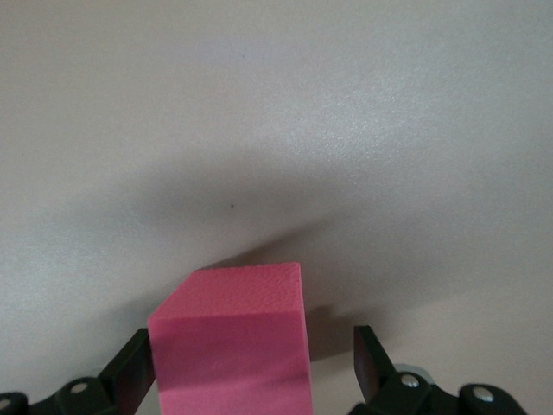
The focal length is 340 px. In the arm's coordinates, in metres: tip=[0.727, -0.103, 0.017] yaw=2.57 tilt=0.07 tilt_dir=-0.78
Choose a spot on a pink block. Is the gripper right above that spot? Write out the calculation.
Pink block: at (231, 341)
Where the gripper would land: (256, 330)
Gap right in the image ≈ -0.005 m
Gap up in the image ≈ 0.013 m (as if seen from straight overhead; perspective puts the point's pixel below the landing spot)
Image right, in the arm's axes = (cos(yaw), sin(yaw)) = (cos(2.57), sin(2.57)) = (-0.841, 0.541)
Image up, in the arm's axes = (-sin(yaw), cos(yaw)) = (-0.541, -0.841)
Move = gap right × image right + gap up × image up = -0.005 × (-0.841, 0.541) + 0.013 × (-0.541, -0.841) = (-0.003, -0.014) m
New position = tip + move = (0.727, -0.103) + (-0.003, -0.014) = (0.724, -0.117) m
Length of the move = √((-0.003)² + (-0.014)²) = 0.014 m
Lined up (within 0.02 m)? 0.014 < 0.02, so yes
